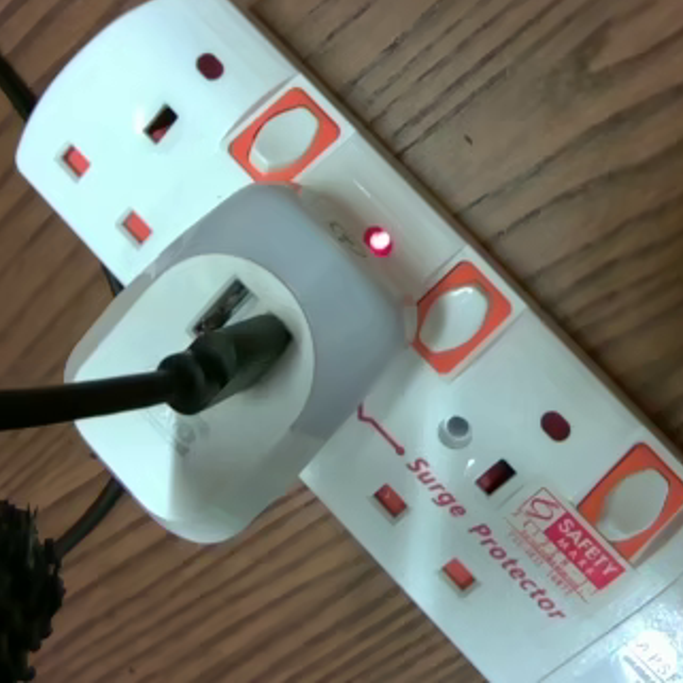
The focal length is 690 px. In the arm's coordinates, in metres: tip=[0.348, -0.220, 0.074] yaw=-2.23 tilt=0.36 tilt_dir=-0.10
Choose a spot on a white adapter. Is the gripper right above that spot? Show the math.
White adapter: pixel (207, 462)
Going straight down, the gripper lands at: (449, 428)
Gap right in the picture ≈ -0.040 m
Gap up in the picture ≈ 0.001 m
Picture right, in the arm's axes = (cos(yaw), sin(yaw)) = (cos(-2.23), sin(-2.23)) = (-0.612, -0.790)
Picture up, in the arm's axes = (-sin(yaw), cos(yaw)) = (0.790, -0.612)
Move = gap right × picture right + gap up × picture up = -0.040 × (-0.612, -0.790) + 0.001 × (0.790, -0.612) = (0.025, 0.031) m
New position = tip + move = (0.348, -0.220) + (0.025, 0.031) = (0.373, -0.189) m
Distance to move = √(0.025² + 0.031²) = 0.040 m
Lined up (within 0.02 m)? 0.040 ≥ 0.02, so no
